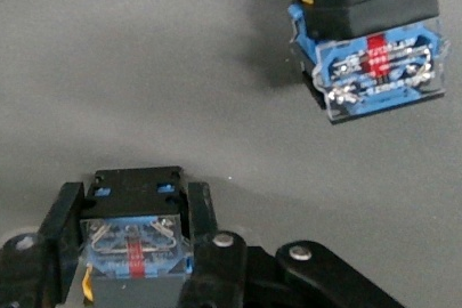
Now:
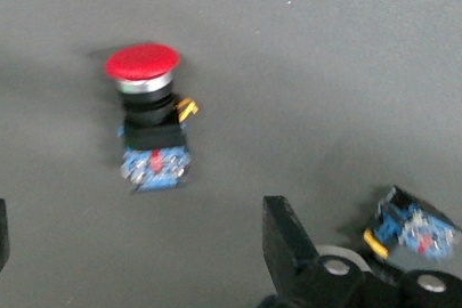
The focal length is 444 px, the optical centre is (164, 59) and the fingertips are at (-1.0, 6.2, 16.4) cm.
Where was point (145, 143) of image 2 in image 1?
[352, 22]
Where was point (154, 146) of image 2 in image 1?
[372, 27]
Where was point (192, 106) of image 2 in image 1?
out of view
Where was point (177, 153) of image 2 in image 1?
[420, 35]
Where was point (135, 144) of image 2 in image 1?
[332, 28]
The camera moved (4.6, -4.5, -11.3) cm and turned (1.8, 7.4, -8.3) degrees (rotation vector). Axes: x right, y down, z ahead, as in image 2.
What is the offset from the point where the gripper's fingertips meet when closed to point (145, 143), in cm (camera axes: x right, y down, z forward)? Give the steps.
In image 1: (352, 22)
Lens distortion: small
With the camera's turn undone = (352, 22) rotated by (-1.8, -7.4, 8.3) degrees = (290, 60)
Shift in x = 290 - 145 = 145 px
Pixels from centre = 290 - 164 = 126 px
Depth = (focal length * move right - pixels from centre * move ahead) / shift = (444 * 4.6 - 126 * (-11.3)) / 145 = (2042.4 - (-1423.8)) / 145 = 3466.2 / 145 = 23.9 cm
Right of the camera = (x - centre x) * depth / focal length = (145 - 164) * 23.9 / 444 = -1.0 cm
Down from the camera = (y - centre y) * depth / focal length = (143 - 59) * 23.9 / 444 = 4.5 cm
From the fingertips = (right, down, depth) - fingertips = (-1.0, 4.5, 23.9) - (-1.0, 6.2, 16.4) = (0.0, -1.7, 7.5) cm
Would closing now pinch that exact spot? no
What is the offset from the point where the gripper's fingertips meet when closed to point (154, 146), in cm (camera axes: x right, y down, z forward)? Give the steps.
In image 1: (372, 27)
Lens distortion: small
With the camera's turn undone = (372, 27) rotated by (-1.8, -7.4, 8.3) degrees = (307, 67)
Shift in x = 307 - 154 = 153 px
Pixels from centre = 307 - 164 = 143 px
Depth = (focal length * move right - pixels from centre * move ahead) / shift = (444 * 4.6 - 143 * (-11.3)) / 153 = (2042.4 - (-1615.9)) / 153 = 3658.3 / 153 = 23.9 cm
Right of the camera = (x - centre x) * depth / focal length = (154 - 164) * 23.9 / 444 = -0.5 cm
Down from the camera = (y - centre y) * depth / focal length = (146 - 59) * 23.9 / 444 = 4.7 cm
From the fingertips = (right, down, depth) - fingertips = (-0.5, 4.7, 23.9) - (-1.0, 6.2, 16.4) = (0.5, -1.5, 7.5) cm
Would closing now pinch that exact spot? no
